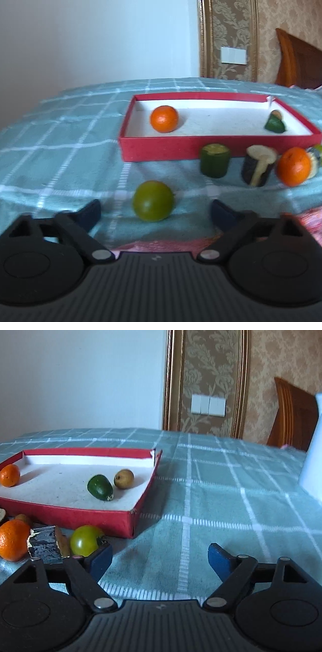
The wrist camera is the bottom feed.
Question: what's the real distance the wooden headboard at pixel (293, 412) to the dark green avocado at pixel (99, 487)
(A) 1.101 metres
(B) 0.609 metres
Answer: (A)

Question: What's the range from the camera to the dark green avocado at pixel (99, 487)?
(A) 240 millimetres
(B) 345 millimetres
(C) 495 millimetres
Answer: (A)

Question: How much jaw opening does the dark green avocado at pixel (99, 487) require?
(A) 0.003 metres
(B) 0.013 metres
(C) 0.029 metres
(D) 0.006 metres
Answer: (C)

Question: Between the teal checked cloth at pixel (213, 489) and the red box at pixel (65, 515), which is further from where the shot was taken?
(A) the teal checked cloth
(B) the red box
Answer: (A)

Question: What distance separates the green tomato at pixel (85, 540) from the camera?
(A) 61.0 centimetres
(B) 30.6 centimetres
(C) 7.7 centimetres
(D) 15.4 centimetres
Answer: (D)

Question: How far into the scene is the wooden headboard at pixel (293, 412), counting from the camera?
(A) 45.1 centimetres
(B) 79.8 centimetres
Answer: (B)

